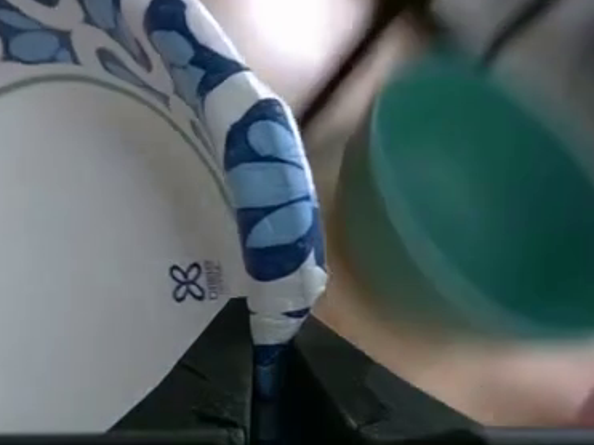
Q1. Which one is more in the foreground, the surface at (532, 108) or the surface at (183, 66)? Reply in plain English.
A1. In the depth comparison of the surface at (532, 108) and the surface at (183, 66), the closer one is the surface at (183, 66).

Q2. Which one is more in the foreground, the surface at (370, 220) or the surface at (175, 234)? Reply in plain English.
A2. In the depth comparison of the surface at (370, 220) and the surface at (175, 234), the closer one is the surface at (175, 234).

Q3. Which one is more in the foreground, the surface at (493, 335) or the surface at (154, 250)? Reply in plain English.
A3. In the depth comparison of the surface at (493, 335) and the surface at (154, 250), the closer one is the surface at (154, 250).

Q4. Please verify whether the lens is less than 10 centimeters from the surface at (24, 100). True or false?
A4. False

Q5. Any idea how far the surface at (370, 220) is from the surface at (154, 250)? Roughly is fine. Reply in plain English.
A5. The Euclidean distance from the surface at (370, 220) to the surface at (154, 250) measures 11 centimeters.

